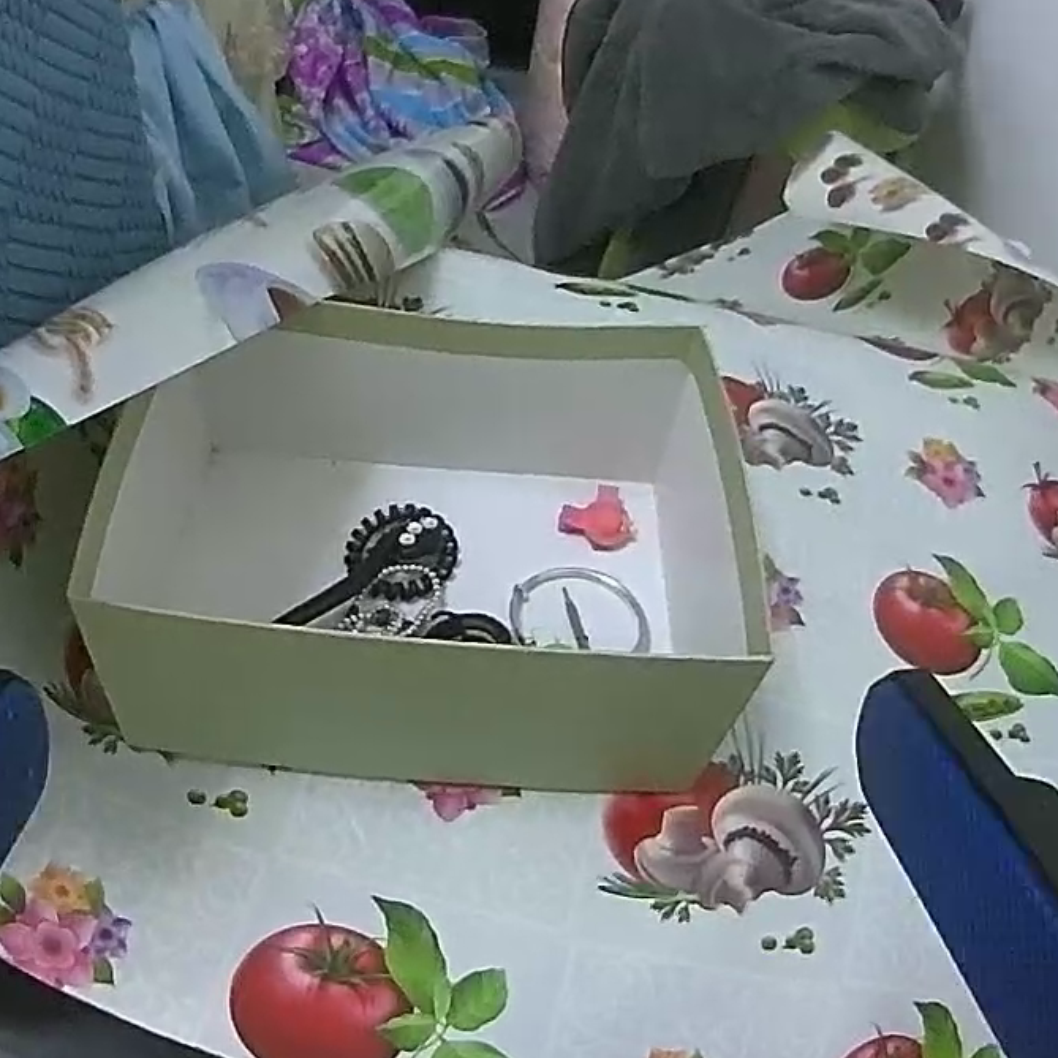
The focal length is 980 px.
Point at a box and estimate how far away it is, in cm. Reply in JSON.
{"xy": [238, 479], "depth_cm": 49.2}
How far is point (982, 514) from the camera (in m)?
0.527
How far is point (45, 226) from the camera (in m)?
0.441
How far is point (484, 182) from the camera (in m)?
0.799
